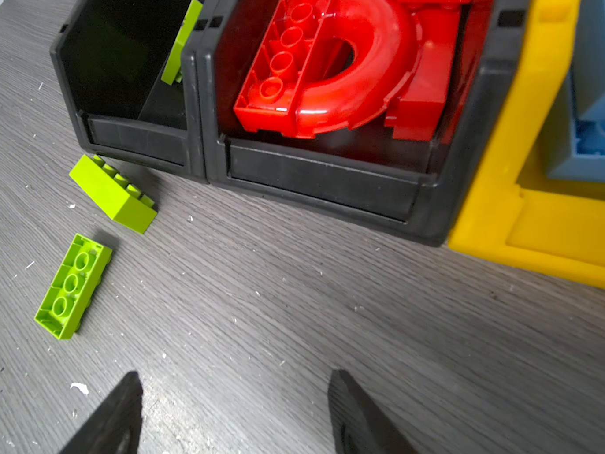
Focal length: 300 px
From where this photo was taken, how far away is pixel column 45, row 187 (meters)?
about 0.230 meters
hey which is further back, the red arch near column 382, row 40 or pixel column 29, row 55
pixel column 29, row 55
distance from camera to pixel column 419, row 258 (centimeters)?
about 16.7 centimeters
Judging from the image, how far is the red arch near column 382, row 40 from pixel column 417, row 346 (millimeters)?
about 139 millimeters
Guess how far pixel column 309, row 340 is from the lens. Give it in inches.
about 6.4 inches
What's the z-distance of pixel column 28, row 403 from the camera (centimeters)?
about 17.5 centimeters
